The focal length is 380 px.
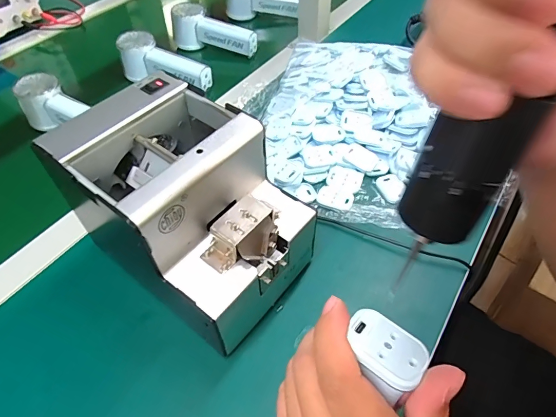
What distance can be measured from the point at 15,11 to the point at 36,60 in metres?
0.107

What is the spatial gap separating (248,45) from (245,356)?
0.502 m

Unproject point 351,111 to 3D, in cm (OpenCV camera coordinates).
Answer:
(9.5, -12.5, 49.4)

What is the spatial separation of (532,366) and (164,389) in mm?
447

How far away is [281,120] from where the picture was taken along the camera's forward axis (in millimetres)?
491

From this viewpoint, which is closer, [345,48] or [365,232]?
[365,232]

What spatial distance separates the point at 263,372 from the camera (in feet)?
1.036

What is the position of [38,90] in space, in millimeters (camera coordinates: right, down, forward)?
(-323, -159, 514)

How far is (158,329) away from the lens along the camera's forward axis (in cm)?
34.2

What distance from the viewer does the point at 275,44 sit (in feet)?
2.597

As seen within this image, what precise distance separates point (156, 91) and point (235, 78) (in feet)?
1.369

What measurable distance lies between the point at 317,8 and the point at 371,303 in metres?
0.501

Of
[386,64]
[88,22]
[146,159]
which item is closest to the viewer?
[146,159]

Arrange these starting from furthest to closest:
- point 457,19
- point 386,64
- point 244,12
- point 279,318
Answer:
1. point 244,12
2. point 386,64
3. point 279,318
4. point 457,19

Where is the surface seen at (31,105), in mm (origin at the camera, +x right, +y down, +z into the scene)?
(-331, -139, 512)

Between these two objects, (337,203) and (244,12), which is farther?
(244,12)

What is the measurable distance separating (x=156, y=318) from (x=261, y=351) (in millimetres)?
101

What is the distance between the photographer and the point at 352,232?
1.308ft

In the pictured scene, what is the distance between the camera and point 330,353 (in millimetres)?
169

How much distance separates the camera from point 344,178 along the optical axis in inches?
17.54

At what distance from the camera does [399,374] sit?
167mm

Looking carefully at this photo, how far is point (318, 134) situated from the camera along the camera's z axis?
48.0cm

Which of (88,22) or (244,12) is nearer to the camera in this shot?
(244,12)
